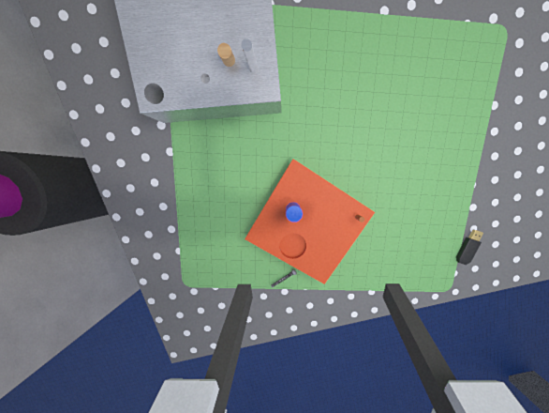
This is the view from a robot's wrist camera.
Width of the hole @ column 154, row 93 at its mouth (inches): 0.7 inches
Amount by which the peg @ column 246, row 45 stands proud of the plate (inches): 1.3 inches
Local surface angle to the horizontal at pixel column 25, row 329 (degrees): 90°
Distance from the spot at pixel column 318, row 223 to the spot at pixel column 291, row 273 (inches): 3.0 inches
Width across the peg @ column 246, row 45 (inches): 0.3 inches
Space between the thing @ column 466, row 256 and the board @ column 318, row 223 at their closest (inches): 5.3 inches
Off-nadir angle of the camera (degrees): 9°
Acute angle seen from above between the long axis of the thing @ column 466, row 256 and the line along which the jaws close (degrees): 70°
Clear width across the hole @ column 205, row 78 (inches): 0.3 inches
